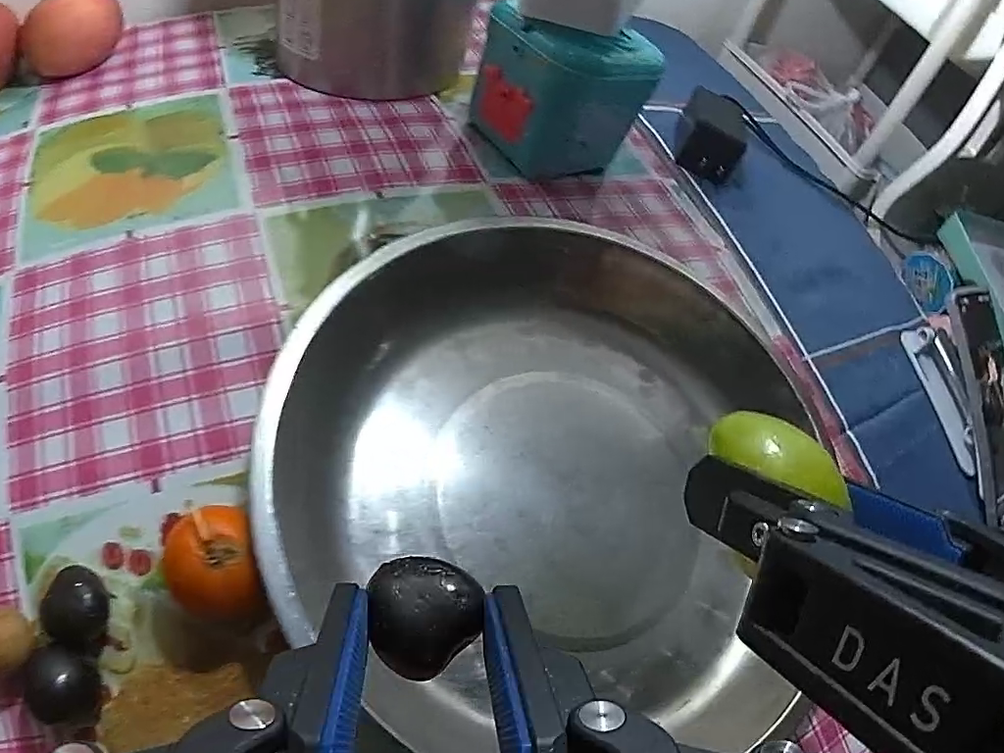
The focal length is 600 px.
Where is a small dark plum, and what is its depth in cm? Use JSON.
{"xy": [424, 630], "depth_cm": 11.7}
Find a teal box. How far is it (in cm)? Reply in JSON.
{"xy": [561, 91], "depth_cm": 25.1}
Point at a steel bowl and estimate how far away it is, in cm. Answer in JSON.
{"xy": [330, 380], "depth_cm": 21.2}
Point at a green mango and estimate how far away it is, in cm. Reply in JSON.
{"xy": [777, 449], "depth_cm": 13.3}
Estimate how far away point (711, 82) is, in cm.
42.7
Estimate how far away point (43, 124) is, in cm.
27.9
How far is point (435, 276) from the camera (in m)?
0.24
